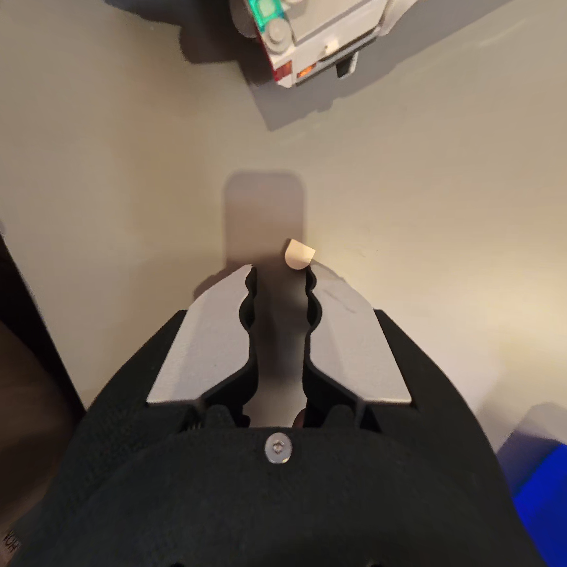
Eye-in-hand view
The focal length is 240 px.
The z-distance from the camera to the surface at [558, 143] is 12.6 cm.
The z-distance from the camera to the surface at [330, 379] is 6.8 cm.
The z-distance from the camera to the surface at [305, 91] is 13.3 cm.
The z-distance from the camera to the surface at [166, 15] is 13.3 cm.
The z-distance from the camera to the surface at [42, 81] is 14.4 cm.
The z-distance from the camera to the surface at [205, 152] is 14.2 cm.
Taking depth into account, the surface at [558, 143] and the surface at [205, 152] are 19.3 cm apart.
The surface at [305, 91] and the surface at [166, 15] are 8.9 cm apart.
